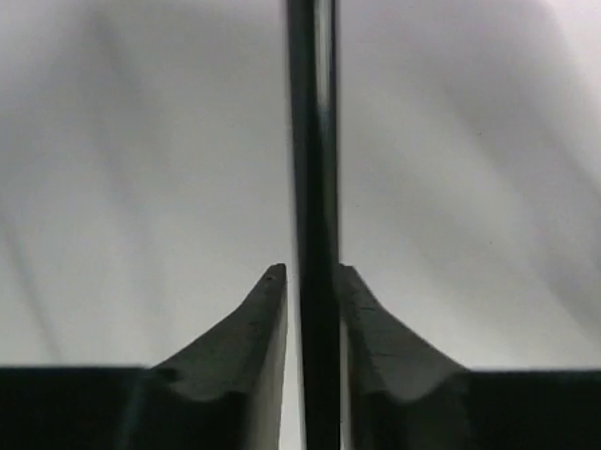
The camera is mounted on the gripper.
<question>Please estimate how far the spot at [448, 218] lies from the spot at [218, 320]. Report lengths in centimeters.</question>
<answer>~18.4 cm</answer>
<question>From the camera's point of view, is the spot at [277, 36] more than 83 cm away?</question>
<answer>no</answer>
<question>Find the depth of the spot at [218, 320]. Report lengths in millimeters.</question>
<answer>Looks like 345 mm.</answer>
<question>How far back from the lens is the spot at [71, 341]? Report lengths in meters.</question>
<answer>Somewhere near 0.332 m.</answer>
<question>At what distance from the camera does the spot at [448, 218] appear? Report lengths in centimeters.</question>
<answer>Around 38.9 cm.</answer>
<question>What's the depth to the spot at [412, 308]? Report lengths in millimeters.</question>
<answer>Depth: 360 mm.</answer>
